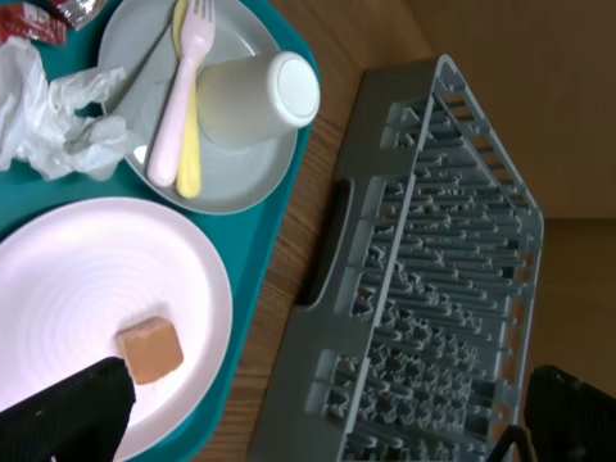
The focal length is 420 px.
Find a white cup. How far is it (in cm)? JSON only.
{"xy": [258, 90], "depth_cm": 30.5}
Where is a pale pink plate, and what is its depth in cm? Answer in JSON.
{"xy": [111, 263], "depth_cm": 30.2}
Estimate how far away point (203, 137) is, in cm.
35.3
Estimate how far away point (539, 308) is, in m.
0.996
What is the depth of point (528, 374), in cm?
94.6
